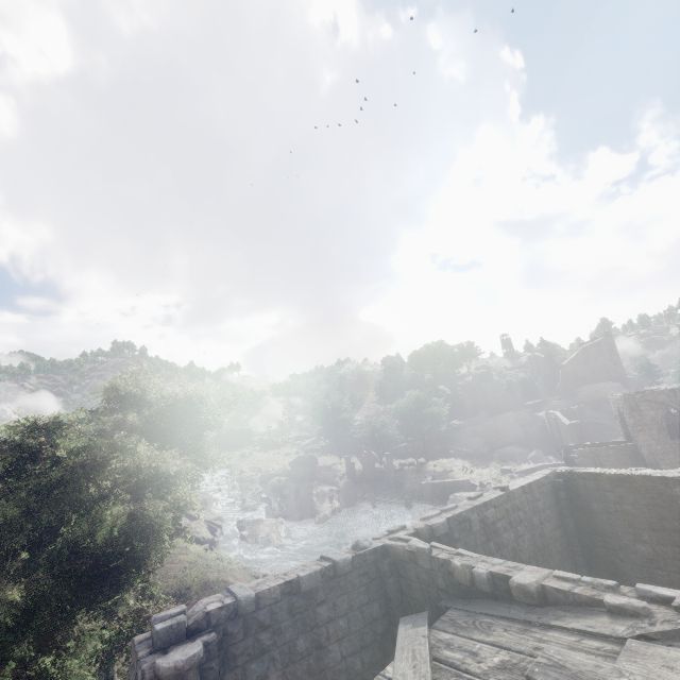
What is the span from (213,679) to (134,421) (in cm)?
1555

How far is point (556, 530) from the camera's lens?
44.9 ft

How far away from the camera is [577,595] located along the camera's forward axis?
5.70 meters

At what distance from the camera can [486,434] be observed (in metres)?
65.8

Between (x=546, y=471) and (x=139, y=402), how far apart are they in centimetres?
2245

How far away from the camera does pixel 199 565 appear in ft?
69.4

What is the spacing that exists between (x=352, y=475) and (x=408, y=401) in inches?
703

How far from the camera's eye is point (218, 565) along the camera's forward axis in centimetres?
2172

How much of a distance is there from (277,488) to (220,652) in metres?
51.8

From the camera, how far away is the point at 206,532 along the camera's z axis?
36.2 metres

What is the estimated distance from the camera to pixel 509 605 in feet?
21.4

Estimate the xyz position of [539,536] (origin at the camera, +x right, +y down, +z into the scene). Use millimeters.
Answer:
(7617, 7495, 13000)

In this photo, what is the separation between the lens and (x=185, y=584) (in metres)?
18.3

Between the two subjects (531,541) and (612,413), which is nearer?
(531,541)

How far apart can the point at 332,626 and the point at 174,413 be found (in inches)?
655

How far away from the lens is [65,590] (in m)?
9.28

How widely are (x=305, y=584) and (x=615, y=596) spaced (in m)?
6.00

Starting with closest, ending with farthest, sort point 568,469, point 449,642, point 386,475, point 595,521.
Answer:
point 449,642 → point 595,521 → point 568,469 → point 386,475

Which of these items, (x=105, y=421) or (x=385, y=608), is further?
(x=105, y=421)

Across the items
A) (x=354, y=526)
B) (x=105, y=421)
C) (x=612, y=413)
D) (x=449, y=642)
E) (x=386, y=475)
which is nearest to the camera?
(x=449, y=642)

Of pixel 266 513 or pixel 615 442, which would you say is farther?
pixel 266 513

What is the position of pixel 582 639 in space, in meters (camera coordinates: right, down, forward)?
(3.63, 4.47, 5.09)

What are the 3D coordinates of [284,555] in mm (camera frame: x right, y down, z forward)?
(-5809, 22406, 35406)
